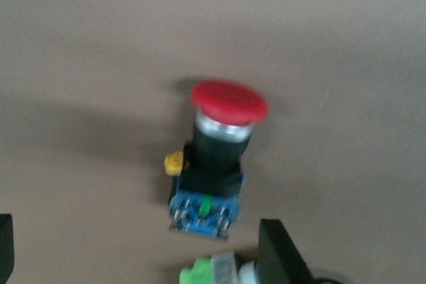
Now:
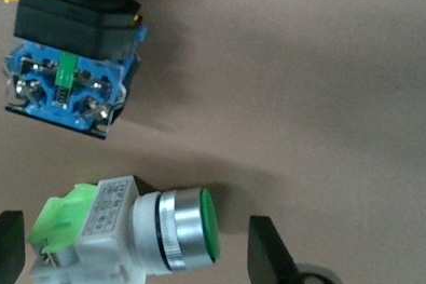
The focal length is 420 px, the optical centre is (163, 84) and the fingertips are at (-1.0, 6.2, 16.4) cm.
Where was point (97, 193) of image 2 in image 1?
[213, 265]
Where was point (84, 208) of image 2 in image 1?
[209, 276]
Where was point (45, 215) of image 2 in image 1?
[183, 282]
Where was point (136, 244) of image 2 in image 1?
out of view
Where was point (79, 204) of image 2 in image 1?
[203, 273]
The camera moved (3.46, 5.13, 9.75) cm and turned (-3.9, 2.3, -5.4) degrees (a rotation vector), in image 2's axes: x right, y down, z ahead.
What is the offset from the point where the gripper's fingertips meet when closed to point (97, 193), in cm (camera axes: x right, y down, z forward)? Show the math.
In image 1: (213, 265)
Lens distortion: small
Without the rotation = (213, 265) rotated by (3.9, -2.3, 5.4) degrees = (180, 235)
Parallax in x = 180 - 97 = 83 px
Pixels from centre = 180 - 163 = 17 px
Depth = (focal length × move right - pixels from centre × move ahead) / parallax = (420 × 3.46 - 17 × 9.75) / 83 = (1453.2 - 165.75) / 83 = 1287.45 / 83 = 15.5 cm
Right of the camera = (x - centre x) × depth / focal length = (97 - 163) × 15.5 / 420 = -2.4 cm
Down from the camera = (y - centre y) × depth / focal length = (193 - 84) × 15.5 / 420 = 4.0 cm
Offset = (right, down, depth) - fingertips = (-2.4, 4.0, 15.5) - (-1.0, 6.2, 16.4) = (-1.4, -2.2, -0.9) cm
Would the fingertips close on that exact spot? no
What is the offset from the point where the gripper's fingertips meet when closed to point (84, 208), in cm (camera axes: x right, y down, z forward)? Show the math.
In image 1: (209, 276)
Lens distortion: small
Without the rotation = (209, 276) rotated by (3.9, -2.3, 5.4) degrees = (175, 245)
Parallax in x = 175 - 84 = 91 px
Pixels from centre = 175 - 163 = 12 px
Depth = (focal length × move right - pixels from centre × move ahead) / parallax = (420 × 3.46 - 12 × 9.75) / 91 = (1453.2 - 117) / 91 = 1336.2 / 91 = 14.7 cm
Right of the camera = (x - centre x) × depth / focal length = (84 - 163) × 14.7 / 420 = -2.8 cm
Down from the camera = (y - centre y) × depth / focal length = (208 - 84) × 14.7 / 420 = 4.3 cm
Offset = (right, down, depth) - fingertips = (-2.8, 4.3, 14.7) - (-1.0, 6.2, 16.4) = (-1.8, -1.9, -1.7) cm
Would the fingertips close on that exact spot? no
